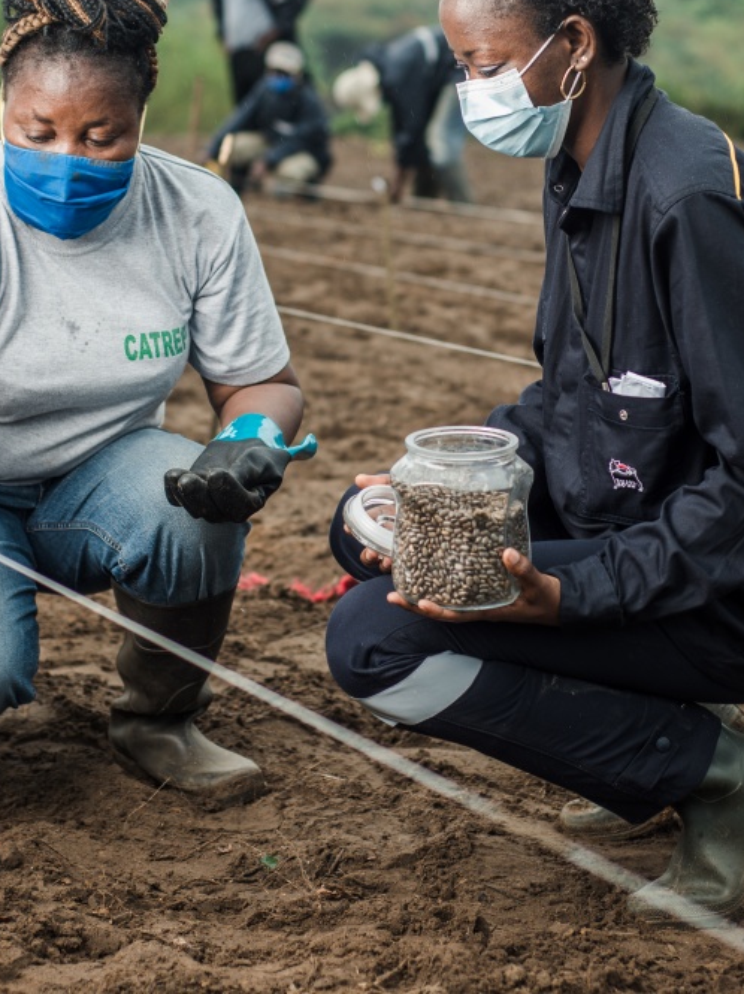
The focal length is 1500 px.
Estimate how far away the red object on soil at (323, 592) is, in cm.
360.0
